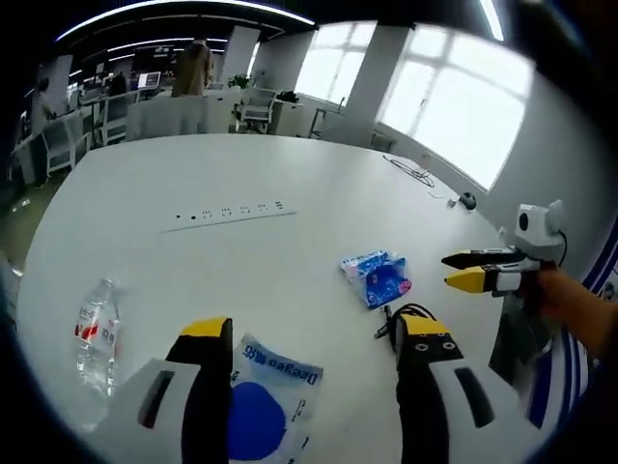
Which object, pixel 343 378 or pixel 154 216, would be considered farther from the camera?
pixel 154 216

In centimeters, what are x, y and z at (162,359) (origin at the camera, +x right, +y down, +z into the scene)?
(-18.1, 15.4, 15.3)

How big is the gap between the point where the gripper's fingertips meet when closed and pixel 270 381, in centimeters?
14.2

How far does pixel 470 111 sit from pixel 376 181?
1.906m

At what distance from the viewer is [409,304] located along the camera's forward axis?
318mm

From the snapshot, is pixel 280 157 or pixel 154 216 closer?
pixel 154 216

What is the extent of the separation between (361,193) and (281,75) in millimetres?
5087

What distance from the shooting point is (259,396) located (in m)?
0.160

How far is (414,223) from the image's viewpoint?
62.3 centimetres

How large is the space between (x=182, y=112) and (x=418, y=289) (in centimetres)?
113.0

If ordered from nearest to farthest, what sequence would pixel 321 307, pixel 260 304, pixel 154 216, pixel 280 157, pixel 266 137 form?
pixel 260 304 → pixel 321 307 → pixel 154 216 → pixel 280 157 → pixel 266 137

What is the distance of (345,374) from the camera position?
216mm

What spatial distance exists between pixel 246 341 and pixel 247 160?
0.558m

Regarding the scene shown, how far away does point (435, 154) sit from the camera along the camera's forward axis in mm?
1907

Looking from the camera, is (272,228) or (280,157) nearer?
(272,228)

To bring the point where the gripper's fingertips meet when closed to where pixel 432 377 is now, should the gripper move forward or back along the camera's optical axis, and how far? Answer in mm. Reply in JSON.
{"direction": "back", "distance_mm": 75}

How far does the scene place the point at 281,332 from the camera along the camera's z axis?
244mm

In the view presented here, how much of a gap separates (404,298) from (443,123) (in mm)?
2348

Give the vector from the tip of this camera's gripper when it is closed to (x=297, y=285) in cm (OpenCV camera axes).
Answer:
(-2.4, 3.7, 18.8)

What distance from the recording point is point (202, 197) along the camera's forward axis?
0.404m

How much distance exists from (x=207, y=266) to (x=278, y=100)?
10.550 ft

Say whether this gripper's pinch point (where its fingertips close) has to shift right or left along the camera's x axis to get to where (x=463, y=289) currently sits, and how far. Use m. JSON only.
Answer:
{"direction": "right", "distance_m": 0.167}

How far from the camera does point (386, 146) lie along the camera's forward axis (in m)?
2.225

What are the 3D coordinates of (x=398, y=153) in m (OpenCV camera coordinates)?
(1.048, -0.959, 2.269)

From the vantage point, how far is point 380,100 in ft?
7.386

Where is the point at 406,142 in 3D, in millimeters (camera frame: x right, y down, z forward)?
(1123, -1071, 2156)

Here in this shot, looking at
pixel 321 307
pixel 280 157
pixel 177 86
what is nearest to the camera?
pixel 321 307
